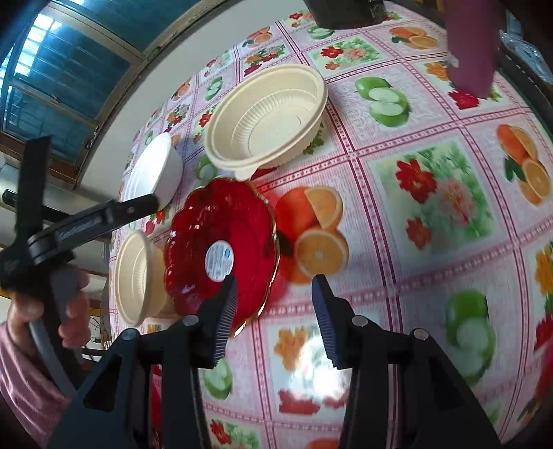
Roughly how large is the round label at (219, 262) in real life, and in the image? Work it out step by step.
Real size ≈ 4.5 cm
Opposite edges: (219, 240), (219, 282)
Size in the image = 282 − 240 = 42 px
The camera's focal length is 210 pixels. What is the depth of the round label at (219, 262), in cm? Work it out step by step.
Distance = focal length × real size / size in the image = 210 × 4.5 / 42 = 22.5 cm
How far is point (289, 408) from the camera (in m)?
0.142
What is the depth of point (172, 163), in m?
0.269
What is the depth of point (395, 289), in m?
0.134
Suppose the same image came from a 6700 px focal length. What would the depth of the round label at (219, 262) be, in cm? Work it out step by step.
Distance = focal length × real size / size in the image = 6700 × 4.5 / 42 = 717.9 cm
